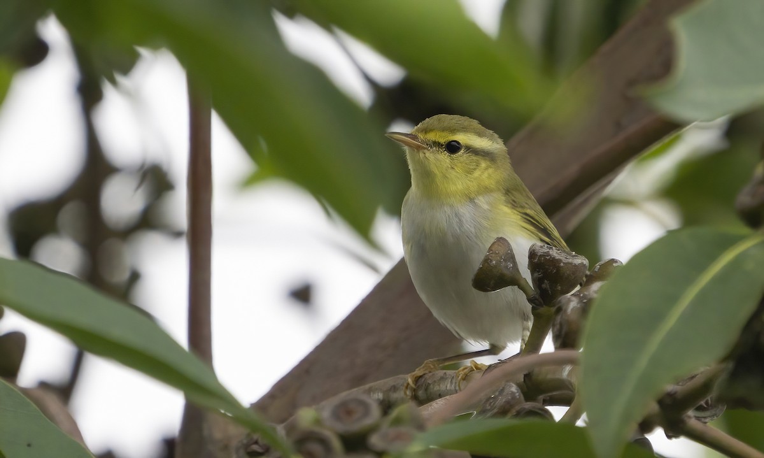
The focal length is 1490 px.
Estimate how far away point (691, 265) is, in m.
0.24
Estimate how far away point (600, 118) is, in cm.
37.3
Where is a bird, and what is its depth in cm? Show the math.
Position in the image: (466, 229)
Edges: (450, 114), (484, 353)
Apparent size = sqrt((484 - 450)^2 + (353 - 114)^2) = 241 px
True size: about 7.0 cm
Depth = focal length * true size / apparent size = 1490 * 7.0 / 241 = 43.3 cm
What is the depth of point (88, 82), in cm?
39.7
